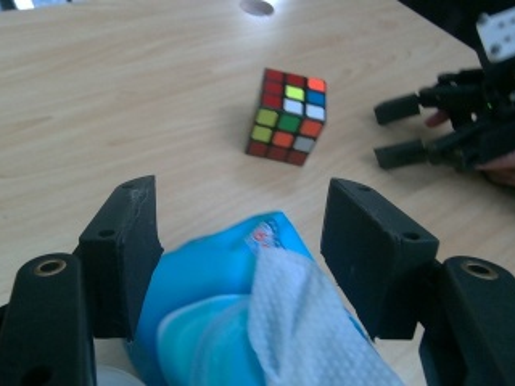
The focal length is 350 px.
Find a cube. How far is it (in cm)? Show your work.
Position in the image: (285, 127)
Edge pixels: (280, 159), (298, 76)
Span in the image = √((298 - 280)² + (159 - 76)²) = 85 px
Physical span ≈ 7.4 cm
Depth = focal length · physical span / span in the image = 350 · 7.4 / 85 = 30.5 cm
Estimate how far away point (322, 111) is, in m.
0.283
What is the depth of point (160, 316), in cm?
15.8
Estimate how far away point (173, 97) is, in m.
0.357
